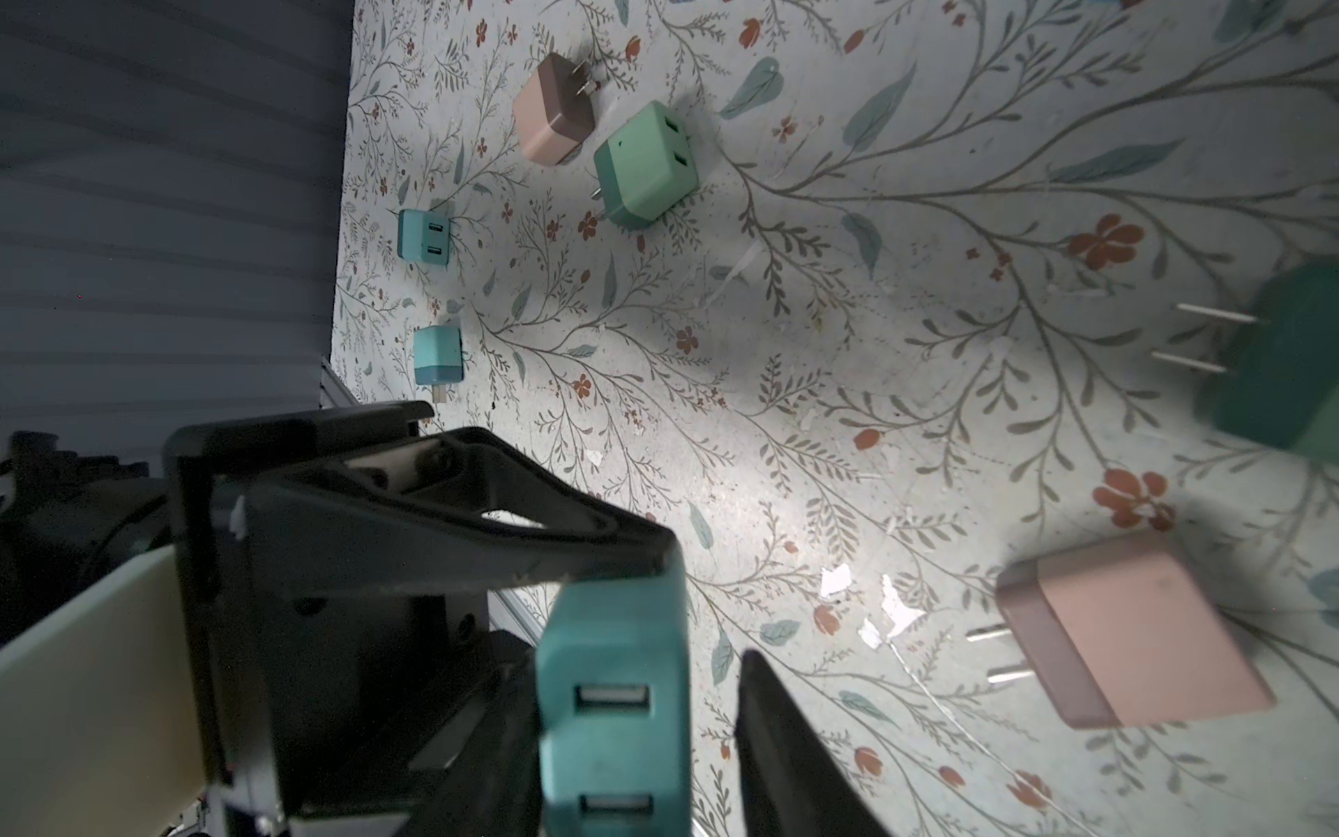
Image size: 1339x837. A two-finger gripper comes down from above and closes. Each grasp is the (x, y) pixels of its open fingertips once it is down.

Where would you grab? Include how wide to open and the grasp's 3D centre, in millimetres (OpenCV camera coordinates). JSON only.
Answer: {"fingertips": [[556, 188], [584, 40]], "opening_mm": 79, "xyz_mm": [-47, -170, 294]}

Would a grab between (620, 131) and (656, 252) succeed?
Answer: Yes

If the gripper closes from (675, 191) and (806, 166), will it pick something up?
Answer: No

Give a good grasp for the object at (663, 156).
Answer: [[642, 103], [666, 252]]

